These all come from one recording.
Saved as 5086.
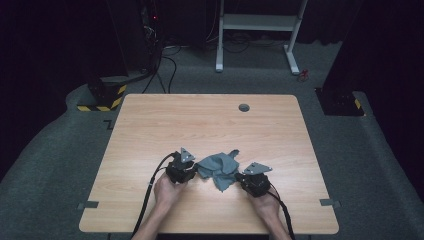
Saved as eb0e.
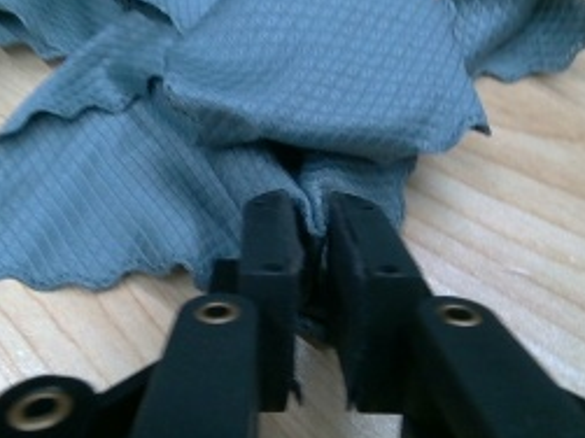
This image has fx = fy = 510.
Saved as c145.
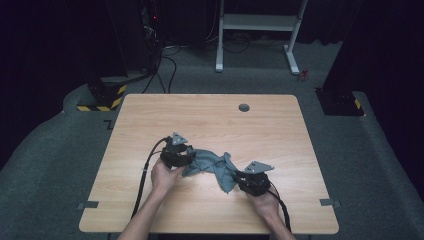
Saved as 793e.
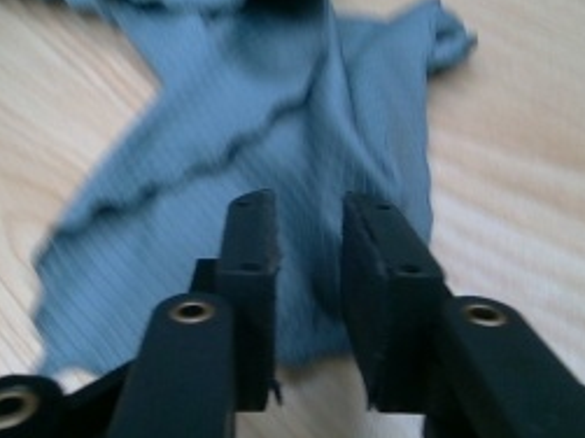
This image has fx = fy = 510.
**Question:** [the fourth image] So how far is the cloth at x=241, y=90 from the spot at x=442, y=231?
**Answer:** 6.5 centimeters

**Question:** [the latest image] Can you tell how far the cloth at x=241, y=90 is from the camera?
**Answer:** 13.8 centimeters

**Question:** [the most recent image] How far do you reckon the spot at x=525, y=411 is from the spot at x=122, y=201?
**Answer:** 8.8 centimeters

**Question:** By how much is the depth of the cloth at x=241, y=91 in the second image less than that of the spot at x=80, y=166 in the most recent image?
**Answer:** 4.2 centimeters

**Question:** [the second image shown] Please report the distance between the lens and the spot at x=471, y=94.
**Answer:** 9.9 centimeters

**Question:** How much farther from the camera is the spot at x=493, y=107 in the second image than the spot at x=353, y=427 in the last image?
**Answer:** 4.0 centimeters

